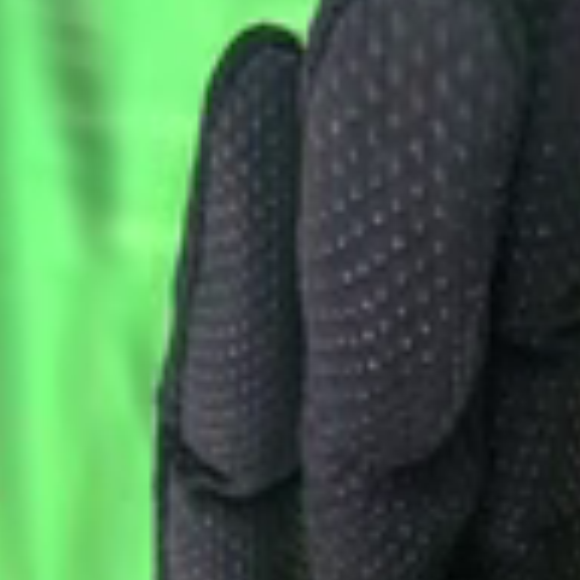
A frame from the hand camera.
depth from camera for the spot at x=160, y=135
approx. 46.5 in

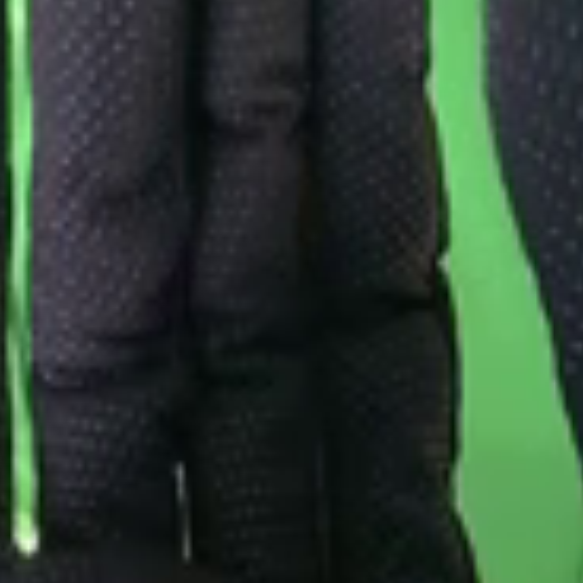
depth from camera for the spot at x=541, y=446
approx. 55.0 in

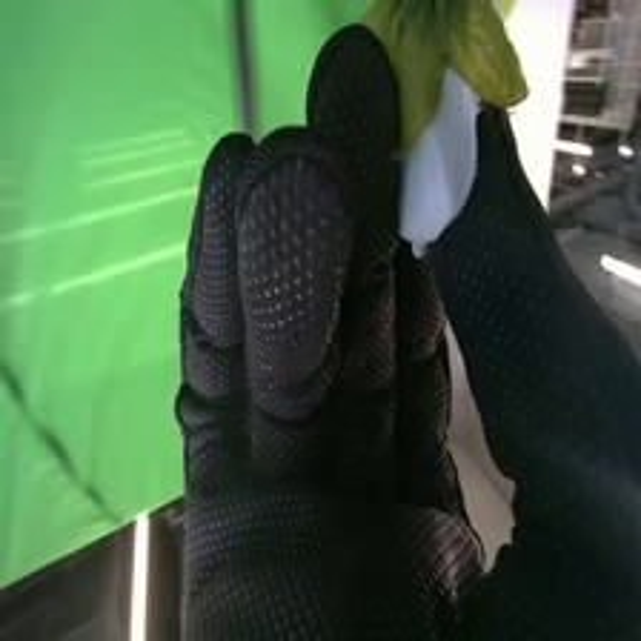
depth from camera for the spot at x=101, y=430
approx. 42.8 in

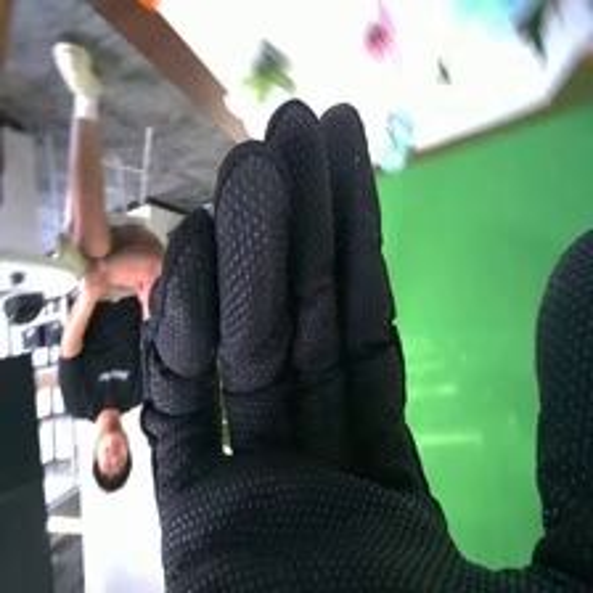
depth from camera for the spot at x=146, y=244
approx. 68.1 in

